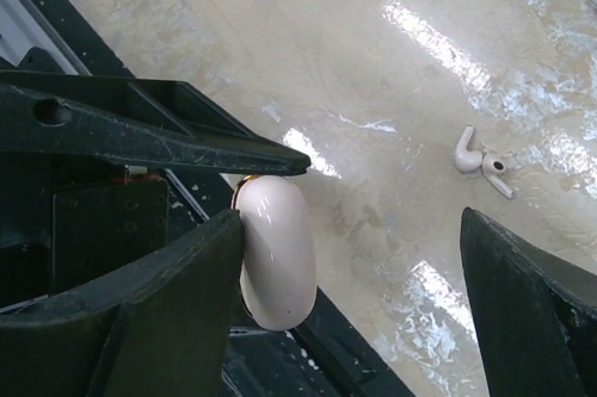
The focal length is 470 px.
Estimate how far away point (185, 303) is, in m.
0.096
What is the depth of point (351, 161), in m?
0.350
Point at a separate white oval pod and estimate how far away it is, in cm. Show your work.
Location: (279, 248)
Endpoints: (269, 177), (283, 329)
Size in pixels = √((283 − 269)² + (329 − 177)²) = 153 px
True size ≈ 5.1 cm
Depth = focal length × true size / size in pixels = 470 × 5.1 / 153 = 15.7 cm
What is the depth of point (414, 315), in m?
0.324
